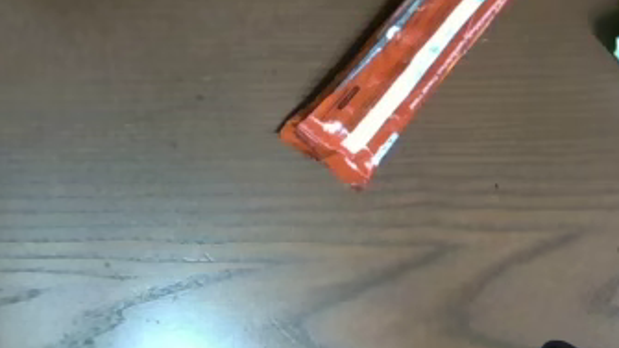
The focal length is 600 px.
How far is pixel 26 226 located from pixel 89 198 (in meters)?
0.032

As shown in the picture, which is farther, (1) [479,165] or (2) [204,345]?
(1) [479,165]

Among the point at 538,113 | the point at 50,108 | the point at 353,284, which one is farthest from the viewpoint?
the point at 538,113

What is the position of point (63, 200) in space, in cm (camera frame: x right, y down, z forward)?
(-11.7, 1.3, 27.5)

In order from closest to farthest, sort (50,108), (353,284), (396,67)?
(50,108) < (396,67) < (353,284)

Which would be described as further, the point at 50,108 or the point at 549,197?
the point at 549,197

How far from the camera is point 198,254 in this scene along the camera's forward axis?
30.0cm

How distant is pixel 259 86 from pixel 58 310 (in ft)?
0.485

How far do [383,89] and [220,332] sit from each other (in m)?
0.148

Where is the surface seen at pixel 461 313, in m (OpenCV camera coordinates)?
(0.085, 0.079, 0.355)

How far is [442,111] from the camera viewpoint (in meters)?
0.335

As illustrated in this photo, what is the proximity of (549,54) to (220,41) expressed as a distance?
0.188 metres

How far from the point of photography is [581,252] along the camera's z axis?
1.237 ft

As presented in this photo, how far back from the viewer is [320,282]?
324 mm

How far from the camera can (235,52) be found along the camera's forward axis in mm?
293

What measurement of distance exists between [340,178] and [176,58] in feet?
0.345

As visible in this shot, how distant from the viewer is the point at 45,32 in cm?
26.3

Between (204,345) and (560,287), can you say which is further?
(560,287)

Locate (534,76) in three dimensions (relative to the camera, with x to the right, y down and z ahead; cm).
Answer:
(12.5, -5.5, 35.2)

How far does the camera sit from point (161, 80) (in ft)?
0.929

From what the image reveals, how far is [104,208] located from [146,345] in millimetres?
74

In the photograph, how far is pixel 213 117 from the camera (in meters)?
0.294

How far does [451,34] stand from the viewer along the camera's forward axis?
1.007 ft
